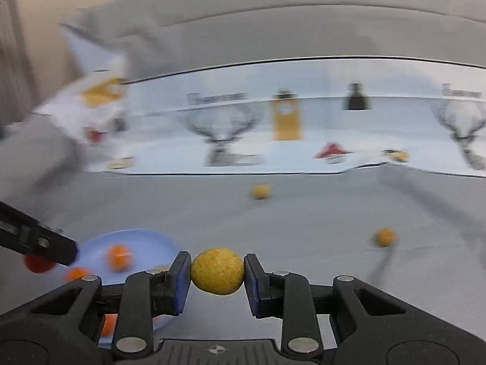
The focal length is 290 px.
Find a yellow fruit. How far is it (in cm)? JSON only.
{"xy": [384, 236], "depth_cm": 36.2}
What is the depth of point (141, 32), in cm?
62.6
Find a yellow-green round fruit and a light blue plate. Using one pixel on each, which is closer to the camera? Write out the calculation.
Yellow-green round fruit: at (217, 270), depth ≈ 12.3 cm
Light blue plate: at (152, 249), depth ≈ 41.2 cm
Comparison: 12.3 < 41.2
Closer: yellow-green round fruit
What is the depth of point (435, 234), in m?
0.350
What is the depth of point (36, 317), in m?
0.061
